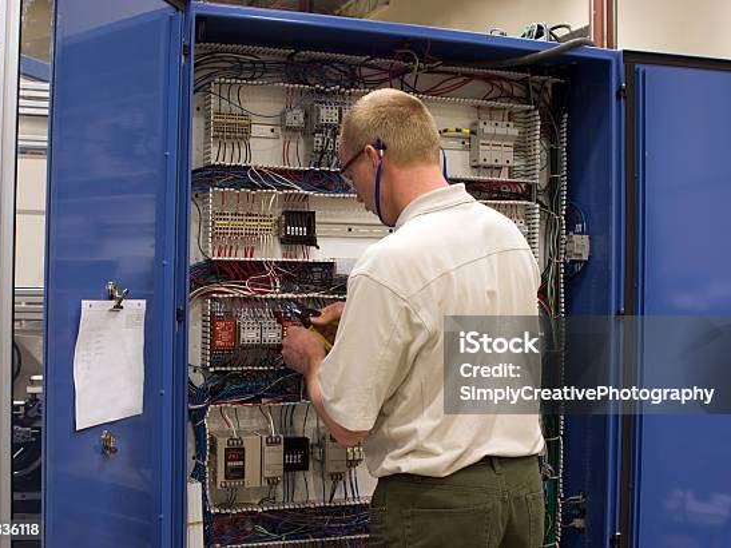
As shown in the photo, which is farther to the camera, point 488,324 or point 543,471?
point 543,471

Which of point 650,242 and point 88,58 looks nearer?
point 88,58

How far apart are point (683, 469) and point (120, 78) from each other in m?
2.12

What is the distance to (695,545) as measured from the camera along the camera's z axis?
112 inches

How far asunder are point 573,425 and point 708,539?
57 cm

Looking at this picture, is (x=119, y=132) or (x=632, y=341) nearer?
(x=119, y=132)

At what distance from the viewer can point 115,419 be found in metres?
2.03

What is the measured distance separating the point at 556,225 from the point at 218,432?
1.40 metres

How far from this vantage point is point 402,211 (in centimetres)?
179

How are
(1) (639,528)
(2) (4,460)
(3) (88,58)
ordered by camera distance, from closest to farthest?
(2) (4,460)
(3) (88,58)
(1) (639,528)

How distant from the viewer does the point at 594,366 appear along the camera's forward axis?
2.93m

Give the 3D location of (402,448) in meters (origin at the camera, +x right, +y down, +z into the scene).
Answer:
(0.07, 0.34, 1.68)

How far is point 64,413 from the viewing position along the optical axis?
71.1 inches

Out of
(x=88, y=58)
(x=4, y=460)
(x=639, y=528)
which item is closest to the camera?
(x=4, y=460)

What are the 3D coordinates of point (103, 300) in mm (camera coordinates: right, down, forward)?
(-600, 60, 1978)

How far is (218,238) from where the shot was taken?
2.78 meters

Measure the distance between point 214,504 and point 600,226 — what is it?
1583 millimetres

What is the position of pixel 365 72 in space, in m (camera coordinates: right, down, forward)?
(0.00, -0.70, 3.00)

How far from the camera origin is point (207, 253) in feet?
9.09

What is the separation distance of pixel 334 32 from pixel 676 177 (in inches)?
47.6

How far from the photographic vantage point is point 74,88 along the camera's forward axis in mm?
1794

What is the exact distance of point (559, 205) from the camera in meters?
3.14

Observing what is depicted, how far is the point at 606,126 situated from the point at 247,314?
135 cm
